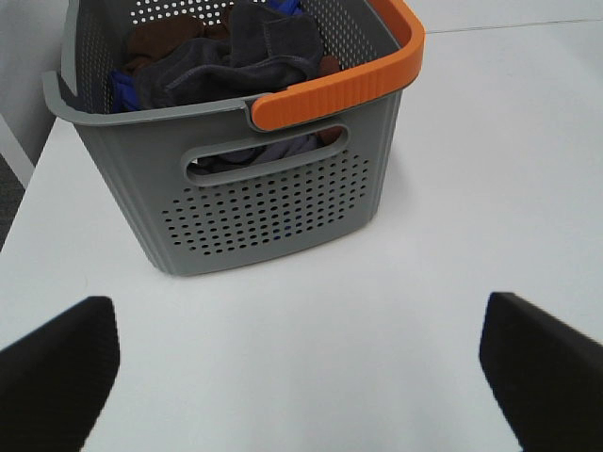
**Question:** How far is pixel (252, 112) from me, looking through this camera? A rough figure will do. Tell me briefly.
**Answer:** Seen from the camera, pixel (252, 112) lies at a depth of 29 cm.

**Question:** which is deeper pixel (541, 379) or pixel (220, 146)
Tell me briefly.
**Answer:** Between pixel (541, 379) and pixel (220, 146), the object deeper in the scene is pixel (220, 146).

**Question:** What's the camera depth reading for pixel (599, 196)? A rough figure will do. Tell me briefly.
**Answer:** The estimated depth of pixel (599, 196) from the camera is 48 cm.

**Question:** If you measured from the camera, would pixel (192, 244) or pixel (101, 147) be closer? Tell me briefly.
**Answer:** Between pixel (192, 244) and pixel (101, 147), the one that comes first in depth is pixel (101, 147).

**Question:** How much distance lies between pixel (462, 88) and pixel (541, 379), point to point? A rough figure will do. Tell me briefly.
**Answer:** From pixel (462, 88) to pixel (541, 379) it is 57 cm.

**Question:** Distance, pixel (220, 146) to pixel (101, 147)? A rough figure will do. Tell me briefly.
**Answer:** The straight-line distance between pixel (220, 146) and pixel (101, 147) is 7 cm.

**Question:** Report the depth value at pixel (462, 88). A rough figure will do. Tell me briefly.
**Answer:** Pixel (462, 88) appears at a camera distance of 61 cm.

